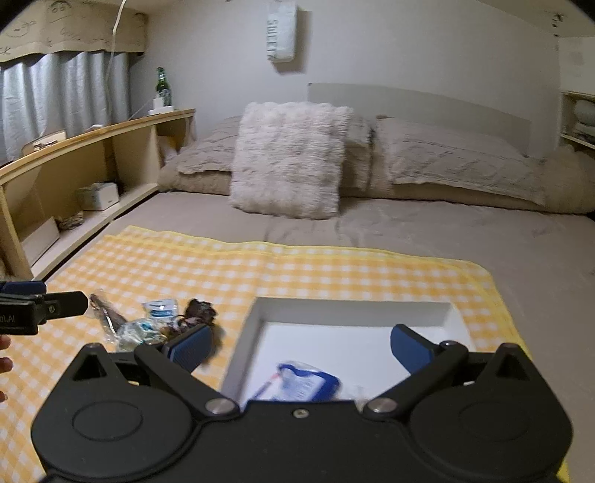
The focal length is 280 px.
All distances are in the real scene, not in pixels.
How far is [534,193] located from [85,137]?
155.0 centimetres

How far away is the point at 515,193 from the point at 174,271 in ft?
3.744

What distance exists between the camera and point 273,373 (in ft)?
1.157

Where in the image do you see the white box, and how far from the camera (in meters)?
(353,308), 0.415 meters

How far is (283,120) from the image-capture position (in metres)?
0.763

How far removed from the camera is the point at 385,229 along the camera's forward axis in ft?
2.374

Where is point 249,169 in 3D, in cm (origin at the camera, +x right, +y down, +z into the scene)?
(-16.6, -26.7, 80.6)

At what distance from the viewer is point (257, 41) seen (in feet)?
3.124

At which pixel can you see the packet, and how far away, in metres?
(160, 308), 0.448 metres

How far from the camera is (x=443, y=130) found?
3.138 ft

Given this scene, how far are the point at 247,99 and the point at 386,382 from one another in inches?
49.31

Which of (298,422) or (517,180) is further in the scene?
(517,180)

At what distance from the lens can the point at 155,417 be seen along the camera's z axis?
0.047 m

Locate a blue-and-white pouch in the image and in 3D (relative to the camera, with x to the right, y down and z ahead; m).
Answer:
(307, 382), at (0.004, 0.132, 0.271)

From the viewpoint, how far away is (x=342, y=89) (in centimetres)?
105.0

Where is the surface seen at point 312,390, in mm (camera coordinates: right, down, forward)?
(9, 135, 259)

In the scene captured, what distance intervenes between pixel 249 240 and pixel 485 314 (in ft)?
1.830

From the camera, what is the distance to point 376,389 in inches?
12.71

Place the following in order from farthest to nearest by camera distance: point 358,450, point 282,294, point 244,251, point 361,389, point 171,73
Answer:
1. point 171,73
2. point 244,251
3. point 282,294
4. point 361,389
5. point 358,450

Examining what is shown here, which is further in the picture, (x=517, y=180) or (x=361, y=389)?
(x=517, y=180)
